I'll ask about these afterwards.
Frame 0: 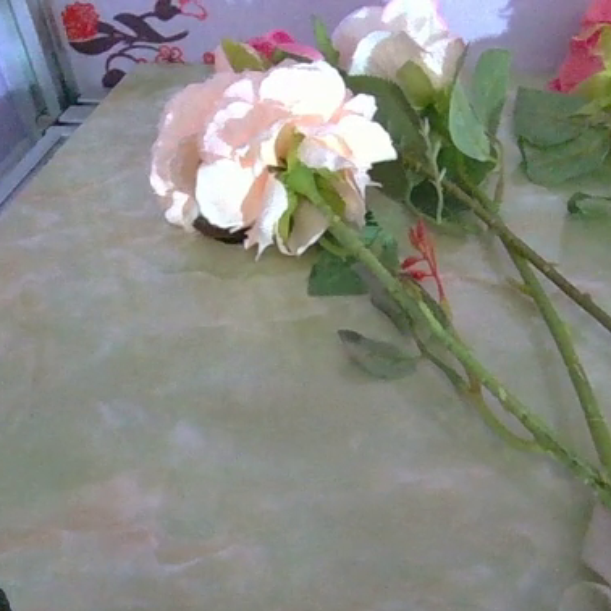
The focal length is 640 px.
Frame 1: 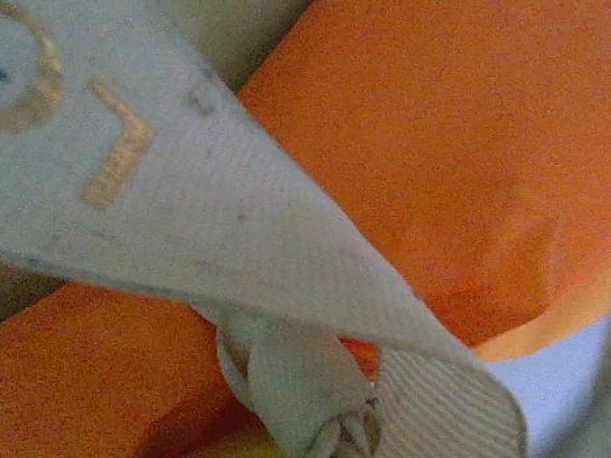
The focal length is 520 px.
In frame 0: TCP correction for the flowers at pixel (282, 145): 0.016 meters to the left, 0.037 meters up
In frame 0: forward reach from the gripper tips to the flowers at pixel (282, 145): 0.173 meters
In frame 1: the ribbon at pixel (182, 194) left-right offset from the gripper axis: 0.020 meters to the left
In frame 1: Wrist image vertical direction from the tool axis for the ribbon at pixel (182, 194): up
